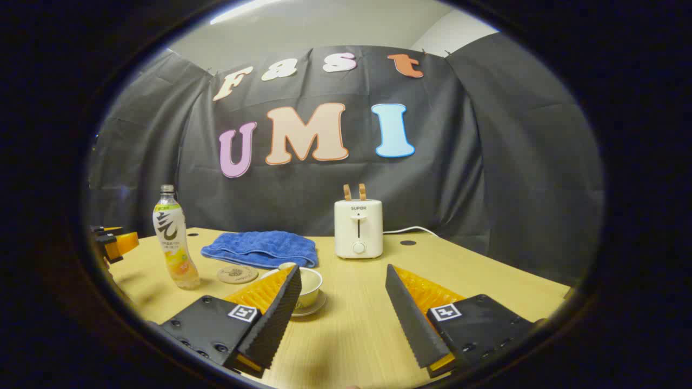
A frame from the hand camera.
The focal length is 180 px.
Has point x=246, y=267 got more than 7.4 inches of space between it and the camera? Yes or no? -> yes
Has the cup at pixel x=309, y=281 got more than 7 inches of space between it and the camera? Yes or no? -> yes
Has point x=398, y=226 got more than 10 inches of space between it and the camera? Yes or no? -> yes
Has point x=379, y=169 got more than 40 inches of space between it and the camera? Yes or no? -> no
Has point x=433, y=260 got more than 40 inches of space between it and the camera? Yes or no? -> no
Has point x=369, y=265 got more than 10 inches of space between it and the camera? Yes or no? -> yes
